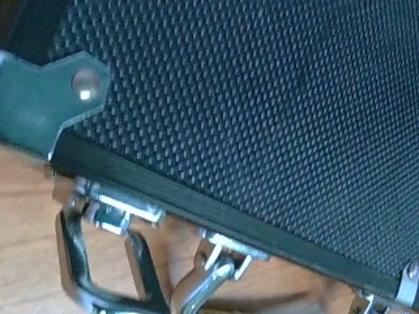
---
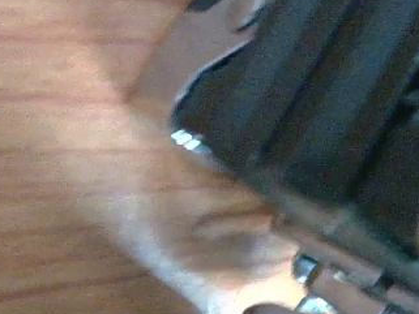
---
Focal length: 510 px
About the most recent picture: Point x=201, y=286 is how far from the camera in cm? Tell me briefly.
Approximately 8.9 centimetres.

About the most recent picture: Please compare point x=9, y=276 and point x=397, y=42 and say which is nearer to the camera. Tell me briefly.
Point x=397, y=42 is nearer the lens.

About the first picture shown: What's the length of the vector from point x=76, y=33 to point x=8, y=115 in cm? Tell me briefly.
It comes to 2.0 centimetres.

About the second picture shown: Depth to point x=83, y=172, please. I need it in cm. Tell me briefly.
7.2 centimetres.

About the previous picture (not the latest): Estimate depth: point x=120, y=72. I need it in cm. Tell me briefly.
The depth is 10.3 centimetres.

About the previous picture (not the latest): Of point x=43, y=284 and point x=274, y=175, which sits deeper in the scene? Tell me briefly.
That's point x=43, y=284.

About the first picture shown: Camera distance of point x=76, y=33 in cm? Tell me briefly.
It's 9.7 centimetres away.

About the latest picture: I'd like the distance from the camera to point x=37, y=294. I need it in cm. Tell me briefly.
Around 7.2 centimetres.

